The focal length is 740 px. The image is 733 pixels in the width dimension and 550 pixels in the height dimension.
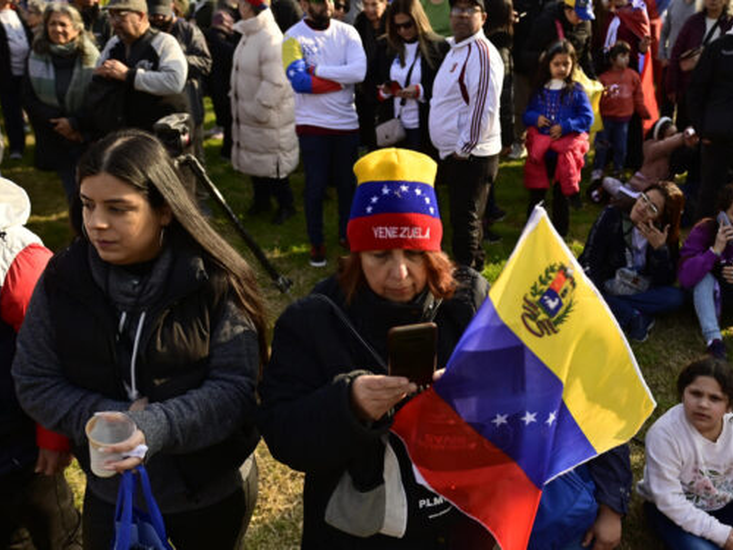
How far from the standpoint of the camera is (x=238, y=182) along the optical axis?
8.70m

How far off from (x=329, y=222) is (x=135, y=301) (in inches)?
217

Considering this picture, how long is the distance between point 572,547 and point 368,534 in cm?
159

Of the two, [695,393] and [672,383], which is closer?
[695,393]

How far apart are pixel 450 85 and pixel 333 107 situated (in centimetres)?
111

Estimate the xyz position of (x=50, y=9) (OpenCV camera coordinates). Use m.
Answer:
(-2.54, -2.14, 6.18)

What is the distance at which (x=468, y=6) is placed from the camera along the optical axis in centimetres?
542

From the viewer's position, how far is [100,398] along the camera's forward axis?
2.26 meters

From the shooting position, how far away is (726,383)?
349cm

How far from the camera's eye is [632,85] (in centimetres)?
782

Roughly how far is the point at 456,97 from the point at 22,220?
380 cm

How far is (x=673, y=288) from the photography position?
18.4ft

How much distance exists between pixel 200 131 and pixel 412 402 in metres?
5.78

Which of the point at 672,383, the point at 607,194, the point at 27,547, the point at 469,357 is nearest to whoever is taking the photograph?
the point at 469,357

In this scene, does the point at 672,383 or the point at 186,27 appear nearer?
the point at 672,383

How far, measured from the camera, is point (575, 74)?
6.88m

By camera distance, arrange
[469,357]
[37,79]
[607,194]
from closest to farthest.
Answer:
[469,357], [37,79], [607,194]

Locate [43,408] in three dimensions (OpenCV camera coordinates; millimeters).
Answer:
(-956, 396, 2272)

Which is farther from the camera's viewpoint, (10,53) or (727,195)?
(10,53)

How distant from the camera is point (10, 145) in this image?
369 inches

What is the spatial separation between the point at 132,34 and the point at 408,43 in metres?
2.28

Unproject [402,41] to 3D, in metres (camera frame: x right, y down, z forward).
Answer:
(0.32, -2.03, 6.44)

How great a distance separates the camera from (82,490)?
4.23 m
